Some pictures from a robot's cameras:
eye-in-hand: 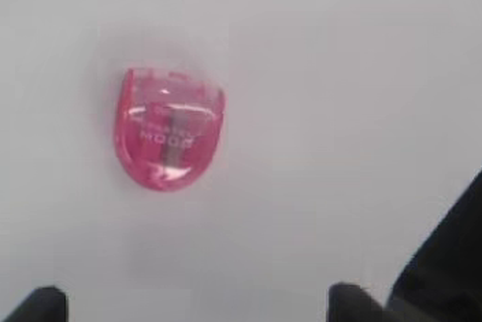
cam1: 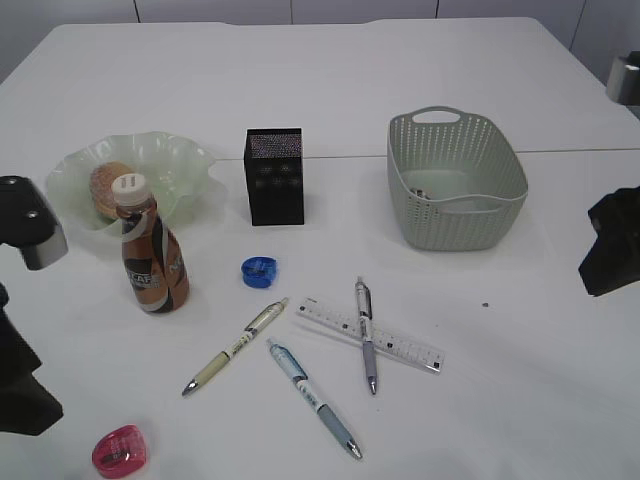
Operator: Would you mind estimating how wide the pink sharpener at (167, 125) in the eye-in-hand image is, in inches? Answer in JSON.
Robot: {"value_in": 1.4}
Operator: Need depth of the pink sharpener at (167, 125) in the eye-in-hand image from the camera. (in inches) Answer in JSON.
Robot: {"value_in": 8.9}
